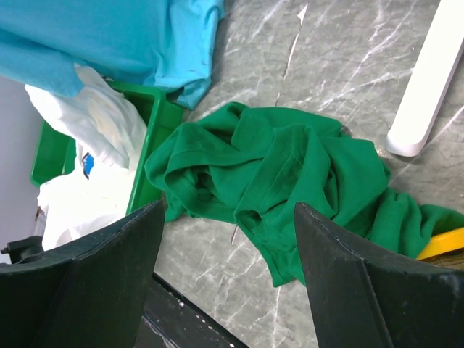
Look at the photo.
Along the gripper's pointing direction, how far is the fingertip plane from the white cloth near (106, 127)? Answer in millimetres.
259 mm.

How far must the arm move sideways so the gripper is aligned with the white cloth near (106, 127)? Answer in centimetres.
Left by 20.3 cm.

